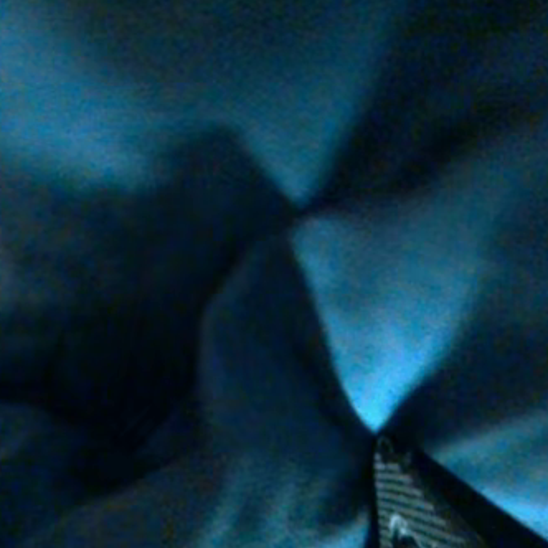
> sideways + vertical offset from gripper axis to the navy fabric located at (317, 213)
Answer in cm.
Right 1.7 centimetres, then up 4.2 centimetres
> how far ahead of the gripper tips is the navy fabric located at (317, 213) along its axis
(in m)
~0.013 metres
